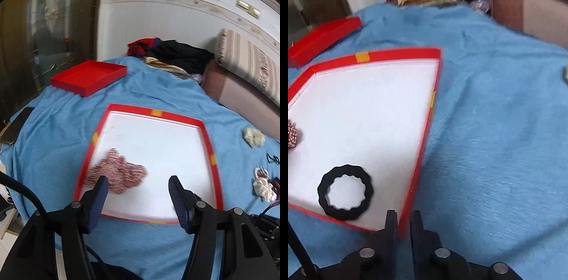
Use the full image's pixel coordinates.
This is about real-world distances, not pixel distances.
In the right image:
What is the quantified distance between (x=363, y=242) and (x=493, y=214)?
0.369 ft

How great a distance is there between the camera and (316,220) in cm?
14.5

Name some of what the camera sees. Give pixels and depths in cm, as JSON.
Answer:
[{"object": "black scrunchie", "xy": [345, 192], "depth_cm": 16.0}, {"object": "red box lid", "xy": [318, 42], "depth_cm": 38.1}, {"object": "white floor", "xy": [374, 113], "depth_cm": 22.2}]

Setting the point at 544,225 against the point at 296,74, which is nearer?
the point at 544,225

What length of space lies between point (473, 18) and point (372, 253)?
21.41 inches

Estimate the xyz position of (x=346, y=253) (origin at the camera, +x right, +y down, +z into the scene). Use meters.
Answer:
(-0.066, 0.094, 0.125)

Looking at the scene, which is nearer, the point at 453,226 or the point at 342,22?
the point at 453,226

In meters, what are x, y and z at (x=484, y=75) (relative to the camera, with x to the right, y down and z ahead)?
(0.086, -0.097, 0.264)

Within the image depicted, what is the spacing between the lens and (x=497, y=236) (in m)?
0.13

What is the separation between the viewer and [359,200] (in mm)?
155

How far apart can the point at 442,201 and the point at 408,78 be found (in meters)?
0.18

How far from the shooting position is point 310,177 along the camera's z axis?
17.2 centimetres

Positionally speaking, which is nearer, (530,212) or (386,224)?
(386,224)

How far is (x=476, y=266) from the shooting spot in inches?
2.65

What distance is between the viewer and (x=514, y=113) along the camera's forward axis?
0.695ft

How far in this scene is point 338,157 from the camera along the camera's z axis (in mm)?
185

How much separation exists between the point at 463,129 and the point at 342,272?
0.579 feet

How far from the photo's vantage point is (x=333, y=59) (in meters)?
0.30
